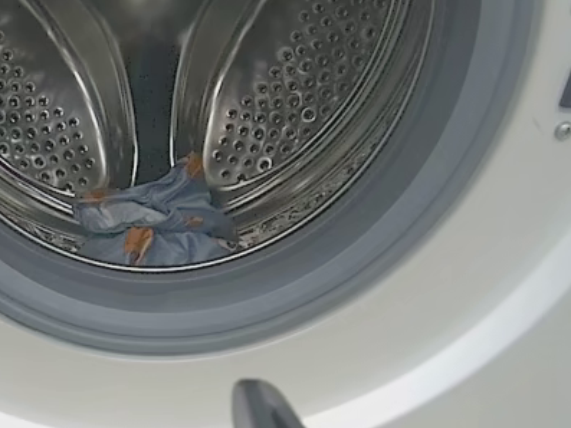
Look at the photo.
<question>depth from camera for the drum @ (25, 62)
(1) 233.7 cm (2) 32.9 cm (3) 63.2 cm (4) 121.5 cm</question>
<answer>(3) 63.2 cm</answer>
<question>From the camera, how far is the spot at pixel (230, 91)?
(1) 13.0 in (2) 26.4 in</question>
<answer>(2) 26.4 in</answer>
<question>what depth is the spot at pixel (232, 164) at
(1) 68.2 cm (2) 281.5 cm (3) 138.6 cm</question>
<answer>(1) 68.2 cm</answer>
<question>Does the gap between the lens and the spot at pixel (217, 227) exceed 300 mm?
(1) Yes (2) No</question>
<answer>(1) Yes</answer>
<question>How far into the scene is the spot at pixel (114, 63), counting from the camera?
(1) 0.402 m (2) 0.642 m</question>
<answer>(2) 0.642 m</answer>
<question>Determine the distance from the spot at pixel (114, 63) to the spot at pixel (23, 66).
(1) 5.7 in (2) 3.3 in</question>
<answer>(2) 3.3 in</answer>
